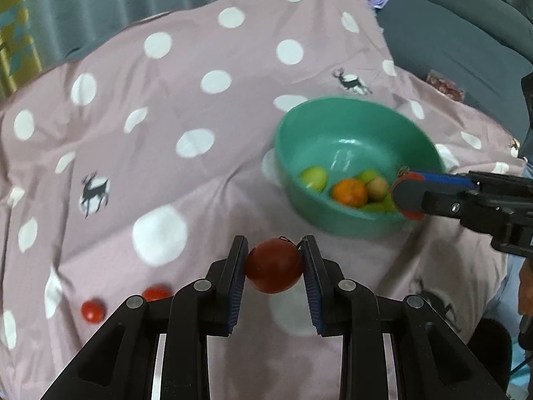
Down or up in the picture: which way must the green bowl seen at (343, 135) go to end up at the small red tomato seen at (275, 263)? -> down
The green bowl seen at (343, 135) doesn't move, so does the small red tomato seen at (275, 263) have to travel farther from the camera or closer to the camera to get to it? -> farther
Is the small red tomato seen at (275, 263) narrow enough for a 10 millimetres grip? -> no
